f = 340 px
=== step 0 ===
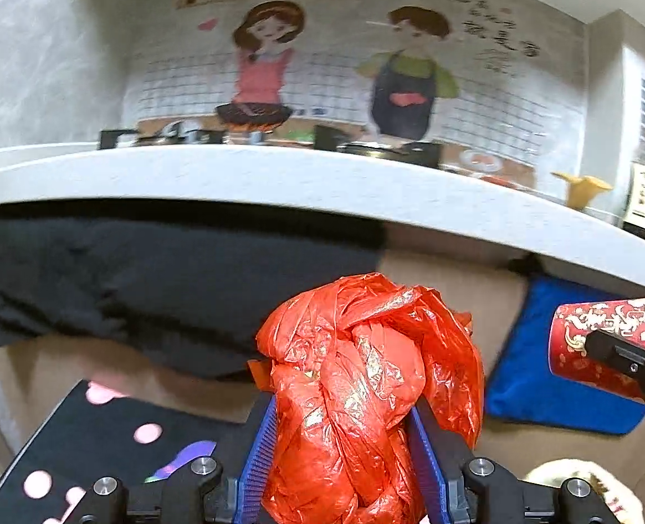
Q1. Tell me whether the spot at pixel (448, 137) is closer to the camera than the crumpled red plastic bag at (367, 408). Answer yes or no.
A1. no

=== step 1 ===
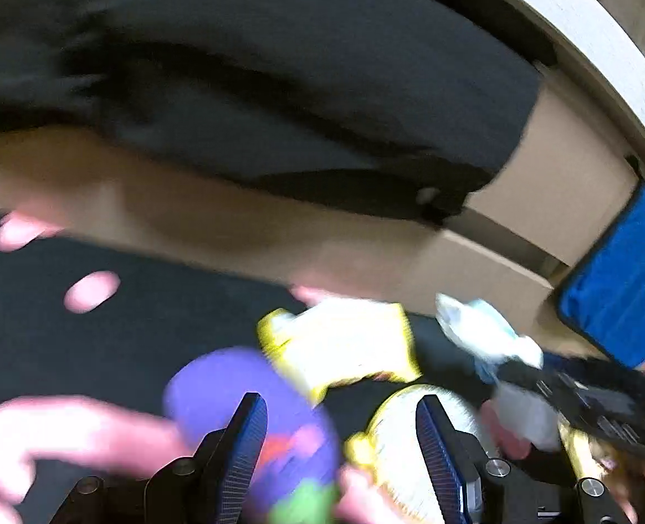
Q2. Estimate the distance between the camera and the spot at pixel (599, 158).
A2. About 22.4 centimeters.

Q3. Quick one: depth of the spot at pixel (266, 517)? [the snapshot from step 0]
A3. The depth is 27.0 centimeters.

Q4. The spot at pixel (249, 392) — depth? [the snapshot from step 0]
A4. Around 39.0 centimeters.

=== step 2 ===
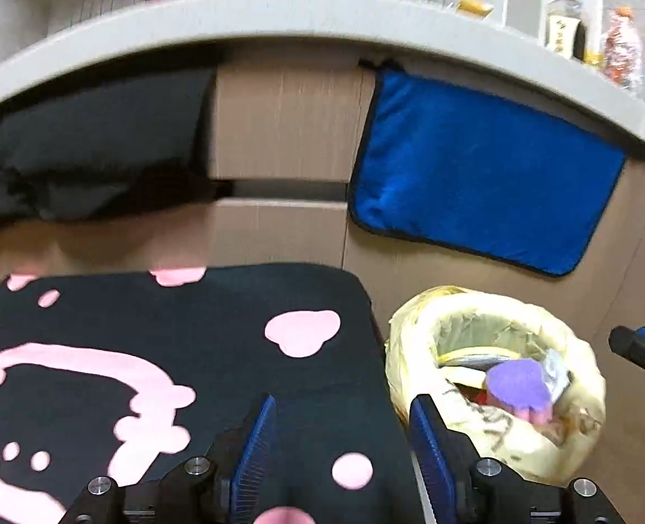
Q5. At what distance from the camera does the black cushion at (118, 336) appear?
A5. That's 30.9 centimeters.

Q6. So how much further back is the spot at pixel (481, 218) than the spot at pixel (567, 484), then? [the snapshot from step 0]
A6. Depth difference is 23.2 centimeters.

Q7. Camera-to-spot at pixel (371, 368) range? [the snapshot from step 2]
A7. 29.0 centimeters.

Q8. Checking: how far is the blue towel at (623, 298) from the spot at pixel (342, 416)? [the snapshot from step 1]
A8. It comes to 38.3 centimeters.

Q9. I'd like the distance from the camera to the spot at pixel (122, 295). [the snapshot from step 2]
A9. Somewhere near 36.6 centimeters.

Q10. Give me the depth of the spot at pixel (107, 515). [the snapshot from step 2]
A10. 5.0 centimeters from the camera.

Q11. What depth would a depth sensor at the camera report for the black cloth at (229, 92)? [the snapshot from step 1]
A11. Maybe 17.1 centimeters.

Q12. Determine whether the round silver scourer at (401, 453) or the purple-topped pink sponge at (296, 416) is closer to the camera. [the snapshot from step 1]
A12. The purple-topped pink sponge is closer to the camera.

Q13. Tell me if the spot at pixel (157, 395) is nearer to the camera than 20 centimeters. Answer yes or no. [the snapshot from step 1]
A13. yes

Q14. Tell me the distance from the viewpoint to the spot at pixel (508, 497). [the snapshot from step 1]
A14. Depth: 5.3 centimeters.

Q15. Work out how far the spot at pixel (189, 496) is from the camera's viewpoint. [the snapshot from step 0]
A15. Looks like 5.8 centimeters.

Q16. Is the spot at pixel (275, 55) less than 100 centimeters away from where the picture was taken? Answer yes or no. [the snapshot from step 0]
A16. yes

